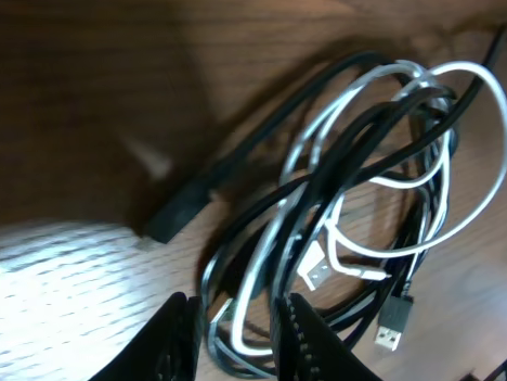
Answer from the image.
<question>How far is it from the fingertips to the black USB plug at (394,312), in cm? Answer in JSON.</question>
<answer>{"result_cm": 13.6}</answer>
